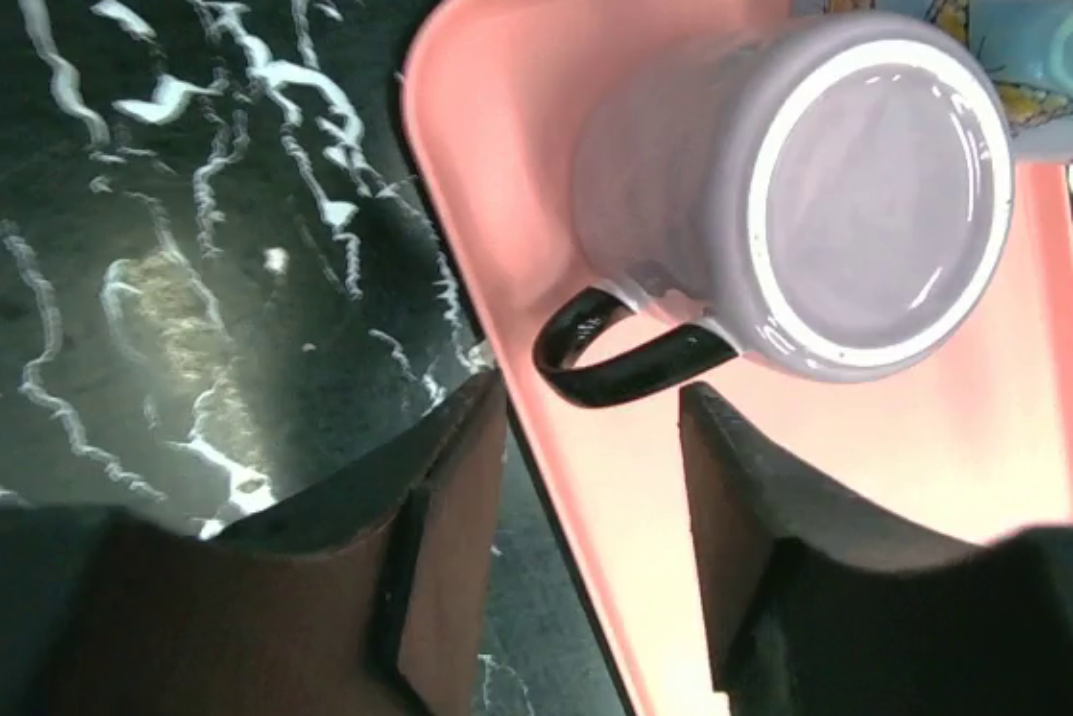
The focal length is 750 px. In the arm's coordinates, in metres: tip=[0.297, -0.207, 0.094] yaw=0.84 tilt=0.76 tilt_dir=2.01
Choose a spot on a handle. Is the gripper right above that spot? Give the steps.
Handle: at (684, 352)
Going straight down, the gripper lands at: (502, 316)
Offset right in the picture ~ 0.026 m
Offset up in the picture ~ 0.004 m
Picture right, in the arm's axes = (cos(yaw), sin(yaw)) = (cos(0.84), sin(0.84)) = (0.667, 0.745)
Picture up, in the arm's axes = (-sin(yaw), cos(yaw)) = (-0.745, 0.667)
Move = offset right * picture right + offset up * picture up = 0.026 * (0.667, 0.745) + 0.004 * (-0.745, 0.667) = (0.014, 0.022) m
Target = tip + move = (0.297, -0.207) + (0.014, 0.022) = (0.311, -0.185) m
Length of the move = sqrt(0.014**2 + 0.022**2) = 0.026 m
Lined up (within 0.02 m)? 0.026 >= 0.02, so no
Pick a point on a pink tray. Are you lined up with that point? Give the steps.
Pink tray: at (974, 444)
Going straight down, the gripper lands at: (502, 316)
Offset right in the picture ~ 0.195 m
Offset up in the picture ~ -0.064 m
Picture right, in the arm's axes = (cos(yaw), sin(yaw)) = (cos(0.84), sin(0.84)) = (0.667, 0.745)
Picture up, in the arm's axes = (-sin(yaw), cos(yaw)) = (-0.745, 0.667)
Move = offset right * picture right + offset up * picture up = 0.195 * (0.667, 0.745) + (-0.064) * (-0.745, 0.667) = (0.178, 0.103) m
Target = tip + move = (0.297, -0.207) + (0.178, 0.103) = (0.475, -0.104) m
Length of the move = sqrt(0.178**2 + 0.103**2) = 0.206 m
Lined up (within 0.02 m)? 0.206 >= 0.02, so no
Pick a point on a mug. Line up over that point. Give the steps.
Mug: at (795, 189)
Going straight down, the gripper lands at: (502, 316)
Offset right in the picture ~ 0.043 m
Offset up in the picture ~ 0.041 m
Picture right, in the arm's axes = (cos(yaw), sin(yaw)) = (cos(0.84), sin(0.84)) = (0.667, 0.745)
Picture up, in the arm's axes = (-sin(yaw), cos(yaw)) = (-0.745, 0.667)
Move = offset right * picture right + offset up * picture up = 0.043 * (0.667, 0.745) + 0.041 * (-0.745, 0.667) = (-0.002, 0.059) m
Target = tip + move = (0.297, -0.207) + (-0.002, 0.059) = (0.295, -0.148) m
Length of the move = sqrt((-0.002)**2 + 0.059**2) = 0.059 m
Lined up before moving (within 0.02 m)? 0.059 >= 0.02, so no
